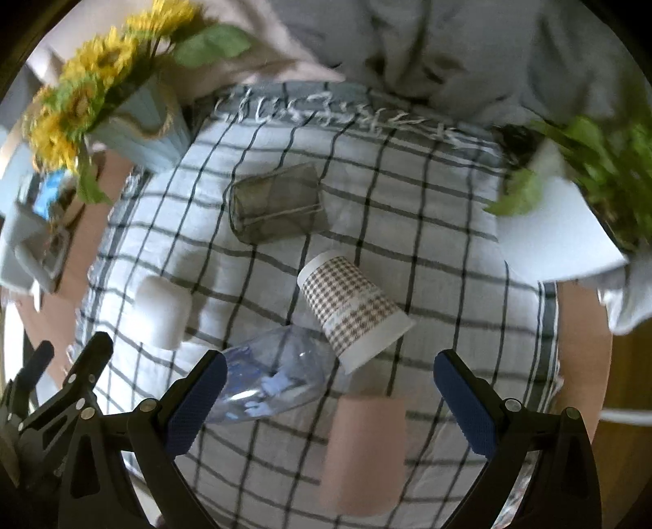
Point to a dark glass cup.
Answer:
(277, 201)

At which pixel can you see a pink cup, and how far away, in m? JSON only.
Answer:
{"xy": [364, 443], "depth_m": 0.163}

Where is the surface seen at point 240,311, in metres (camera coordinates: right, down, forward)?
(-0.094, 0.033, 0.253)

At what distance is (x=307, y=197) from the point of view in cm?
23.0

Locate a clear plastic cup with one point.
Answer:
(277,376)

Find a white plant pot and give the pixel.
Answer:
(558, 227)

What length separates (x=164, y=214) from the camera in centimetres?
29.4

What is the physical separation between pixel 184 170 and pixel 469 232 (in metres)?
0.41

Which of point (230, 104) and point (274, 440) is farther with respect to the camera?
point (230, 104)

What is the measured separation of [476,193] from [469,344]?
19.1 cm

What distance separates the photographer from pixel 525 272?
229 millimetres

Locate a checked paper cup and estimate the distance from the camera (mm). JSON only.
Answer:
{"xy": [352, 307], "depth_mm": 187}

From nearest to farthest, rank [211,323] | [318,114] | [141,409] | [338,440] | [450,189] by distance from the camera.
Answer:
[141,409] → [338,440] → [211,323] → [450,189] → [318,114]

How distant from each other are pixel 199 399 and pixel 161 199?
34.5cm

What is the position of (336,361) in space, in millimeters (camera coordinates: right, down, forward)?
(7, 80, 236)

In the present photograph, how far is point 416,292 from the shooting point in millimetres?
249

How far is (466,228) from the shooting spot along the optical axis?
0.860ft

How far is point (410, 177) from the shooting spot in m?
0.28

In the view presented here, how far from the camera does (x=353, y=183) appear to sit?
11.13 inches

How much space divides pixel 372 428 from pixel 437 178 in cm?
28.9

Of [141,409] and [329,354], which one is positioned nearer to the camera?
[141,409]

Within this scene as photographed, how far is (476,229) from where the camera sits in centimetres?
26.1
